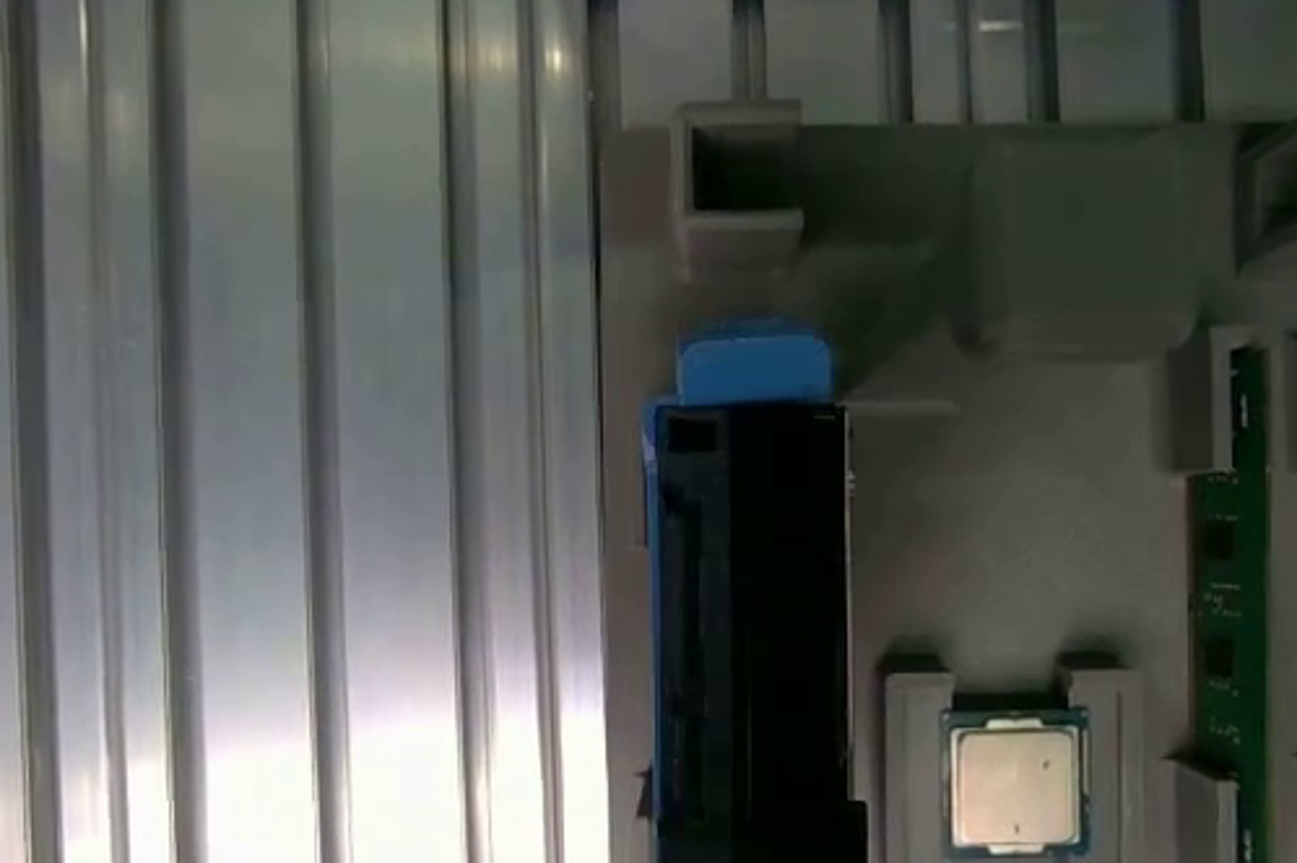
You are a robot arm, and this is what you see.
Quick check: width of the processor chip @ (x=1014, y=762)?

about 1.4 in

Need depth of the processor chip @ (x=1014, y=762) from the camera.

about 10.1 in

